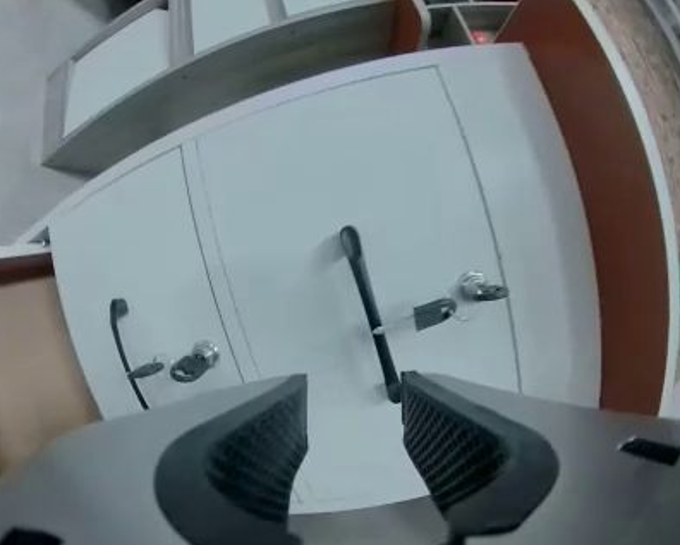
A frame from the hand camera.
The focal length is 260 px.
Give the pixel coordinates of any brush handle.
Not visible
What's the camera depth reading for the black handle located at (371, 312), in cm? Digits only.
14.2
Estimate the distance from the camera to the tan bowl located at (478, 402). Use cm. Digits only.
Not in this picture
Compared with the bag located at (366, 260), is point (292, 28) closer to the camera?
Not visible
